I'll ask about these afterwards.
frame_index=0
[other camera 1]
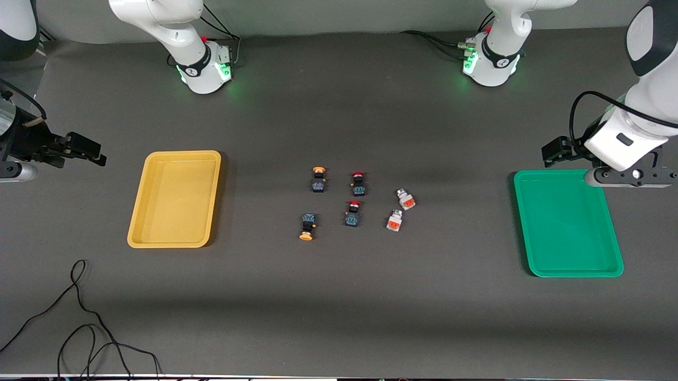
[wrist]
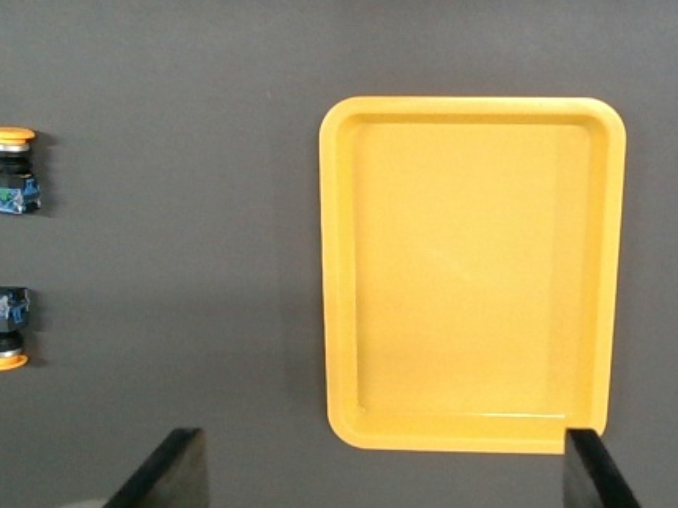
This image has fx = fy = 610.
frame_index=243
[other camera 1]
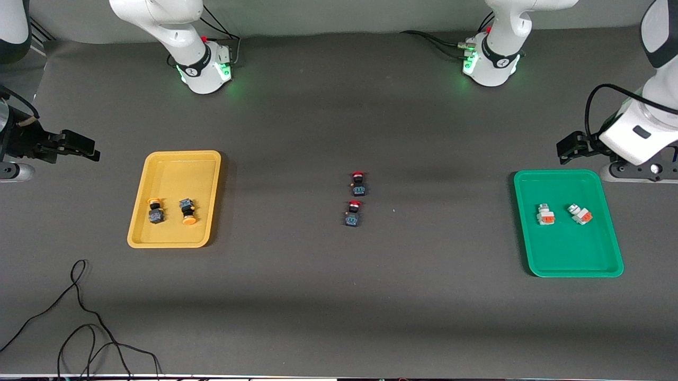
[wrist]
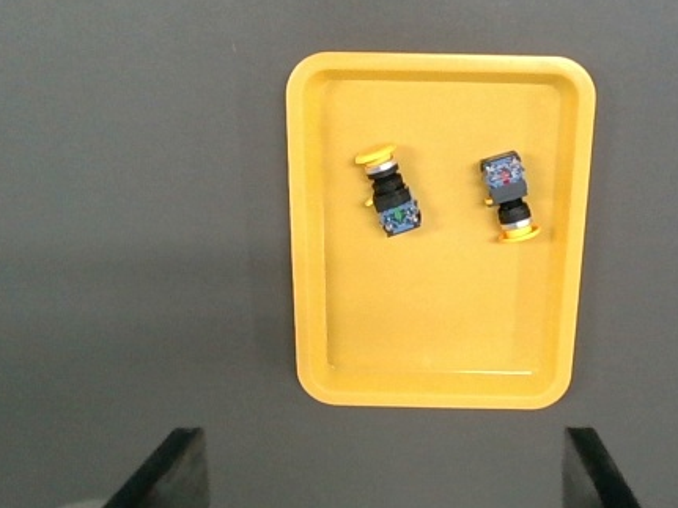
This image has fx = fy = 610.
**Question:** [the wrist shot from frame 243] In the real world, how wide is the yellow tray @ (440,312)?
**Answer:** 26.5 centimeters

